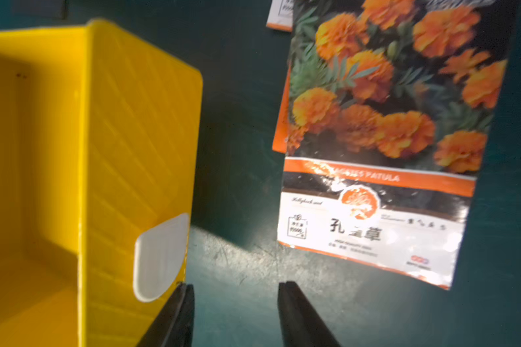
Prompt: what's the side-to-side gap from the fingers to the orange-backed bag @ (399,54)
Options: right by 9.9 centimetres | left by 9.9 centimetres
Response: right by 9.9 centimetres

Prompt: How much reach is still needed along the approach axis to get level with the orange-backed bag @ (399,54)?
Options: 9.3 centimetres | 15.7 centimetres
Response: 9.3 centimetres

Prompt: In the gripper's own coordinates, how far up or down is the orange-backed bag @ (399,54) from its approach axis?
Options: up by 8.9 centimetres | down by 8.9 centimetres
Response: up by 8.9 centimetres

